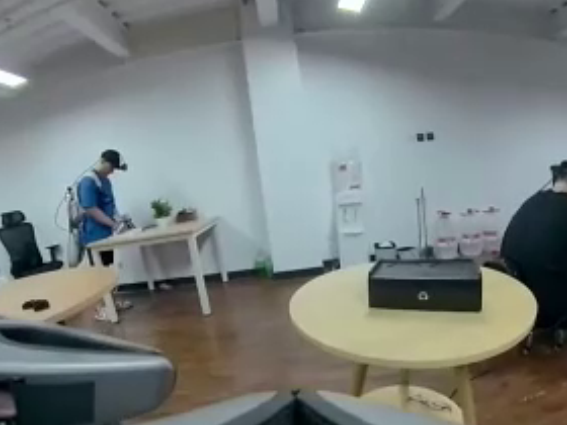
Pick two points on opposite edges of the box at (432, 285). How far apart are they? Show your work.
True size ≈ 23.6 cm
Opposite edges: (367, 285), (480, 285)
Apparent size = 480 - 367 = 113 px
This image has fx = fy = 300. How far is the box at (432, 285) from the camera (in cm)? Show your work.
Depth = focal length × true size / apparent size = 300 × 23.6 / 113 = 62.7 cm
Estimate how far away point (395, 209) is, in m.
3.240
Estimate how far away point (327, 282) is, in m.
0.897
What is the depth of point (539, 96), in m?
2.919
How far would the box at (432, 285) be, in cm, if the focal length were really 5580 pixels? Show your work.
Depth = focal length × true size / apparent size = 5580 × 23.6 / 113 = 1165.4 cm
